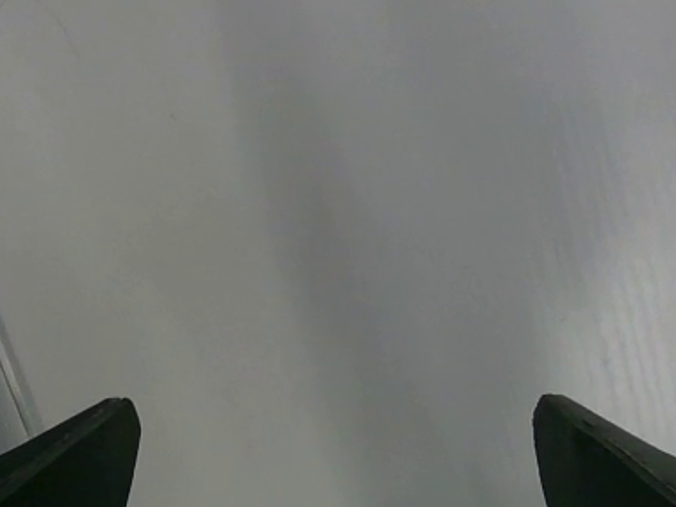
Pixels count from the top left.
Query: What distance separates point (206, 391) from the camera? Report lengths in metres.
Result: 0.338m
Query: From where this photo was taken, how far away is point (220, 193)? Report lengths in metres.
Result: 0.323m
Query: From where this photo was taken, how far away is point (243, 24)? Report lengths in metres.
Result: 0.310m
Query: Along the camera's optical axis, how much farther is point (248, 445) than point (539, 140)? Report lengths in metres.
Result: 0.053m
